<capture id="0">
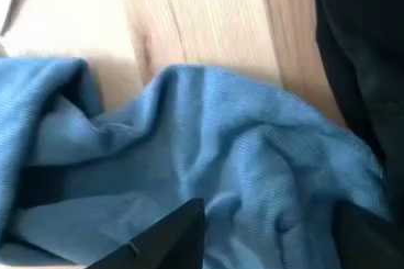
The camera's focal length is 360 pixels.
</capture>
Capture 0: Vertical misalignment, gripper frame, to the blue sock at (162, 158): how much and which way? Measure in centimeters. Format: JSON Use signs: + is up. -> {"up_cm": 1.7}
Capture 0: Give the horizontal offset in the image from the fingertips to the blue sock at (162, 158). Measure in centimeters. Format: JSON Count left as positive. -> {"left_cm": 3.5}
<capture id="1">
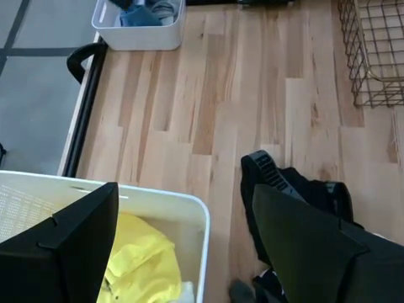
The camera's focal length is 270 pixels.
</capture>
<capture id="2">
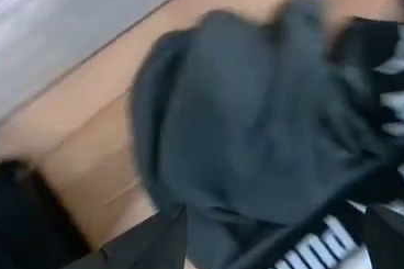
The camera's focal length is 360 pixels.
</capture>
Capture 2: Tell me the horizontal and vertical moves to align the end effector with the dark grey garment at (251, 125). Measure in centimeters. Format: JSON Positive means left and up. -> {"left_cm": 0.5, "up_cm": 0.6}
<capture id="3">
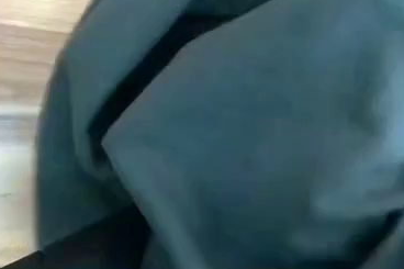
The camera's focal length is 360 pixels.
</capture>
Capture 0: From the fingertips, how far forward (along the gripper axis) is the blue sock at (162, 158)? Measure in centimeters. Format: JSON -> {"estimate_cm": 1.1}
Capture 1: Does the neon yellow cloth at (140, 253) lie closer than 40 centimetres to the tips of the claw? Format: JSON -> {"estimate": true}
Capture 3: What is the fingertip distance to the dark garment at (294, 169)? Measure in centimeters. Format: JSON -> {"estimate_cm": 2.7}
